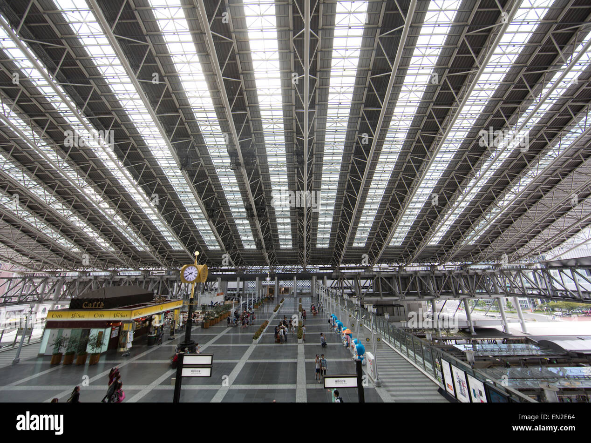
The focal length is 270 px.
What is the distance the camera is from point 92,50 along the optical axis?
17.3 meters

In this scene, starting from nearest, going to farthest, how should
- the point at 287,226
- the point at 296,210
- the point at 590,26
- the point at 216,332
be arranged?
the point at 590,26
the point at 216,332
the point at 296,210
the point at 287,226

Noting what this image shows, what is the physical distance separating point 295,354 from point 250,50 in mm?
20254

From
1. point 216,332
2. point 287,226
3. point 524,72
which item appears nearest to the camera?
point 524,72

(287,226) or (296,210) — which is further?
(287,226)

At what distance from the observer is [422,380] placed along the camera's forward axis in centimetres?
1292

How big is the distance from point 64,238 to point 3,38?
102 feet

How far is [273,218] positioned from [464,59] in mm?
26565

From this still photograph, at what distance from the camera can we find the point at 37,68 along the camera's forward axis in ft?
52.7

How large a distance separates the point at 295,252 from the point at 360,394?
146 ft

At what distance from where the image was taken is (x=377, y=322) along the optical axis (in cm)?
2020

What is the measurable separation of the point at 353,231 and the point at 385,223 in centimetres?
556

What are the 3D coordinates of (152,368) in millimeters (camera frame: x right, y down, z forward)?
(-8559, 8827, 16195)

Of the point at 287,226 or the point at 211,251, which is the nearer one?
the point at 287,226

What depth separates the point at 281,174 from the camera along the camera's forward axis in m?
28.6

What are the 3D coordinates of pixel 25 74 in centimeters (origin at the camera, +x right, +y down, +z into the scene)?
(-1864, -1015, 1871)

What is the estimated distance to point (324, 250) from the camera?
158 ft

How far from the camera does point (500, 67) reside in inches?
721

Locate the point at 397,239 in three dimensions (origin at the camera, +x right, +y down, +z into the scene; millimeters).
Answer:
(15815, 2771, 41703)

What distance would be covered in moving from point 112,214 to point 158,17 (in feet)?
86.9

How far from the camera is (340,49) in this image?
17155mm

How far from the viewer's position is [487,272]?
49.4 metres

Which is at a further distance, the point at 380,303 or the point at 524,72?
the point at 380,303
